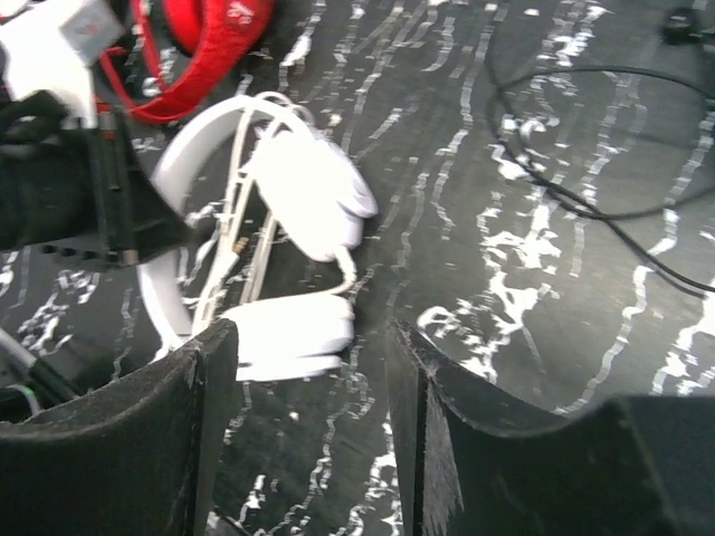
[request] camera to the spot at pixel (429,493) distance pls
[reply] That's 8.6 cm.
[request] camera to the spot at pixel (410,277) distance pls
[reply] That's 32.9 cm.
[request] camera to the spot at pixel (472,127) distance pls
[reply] That's 32.4 cm.
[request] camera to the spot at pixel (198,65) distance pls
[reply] That's 34.3 cm.
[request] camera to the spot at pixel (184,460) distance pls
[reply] That's 9.2 cm.
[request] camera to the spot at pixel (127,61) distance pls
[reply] That's 44.1 cm.
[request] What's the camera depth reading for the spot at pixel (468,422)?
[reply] It's 7.0 cm away.
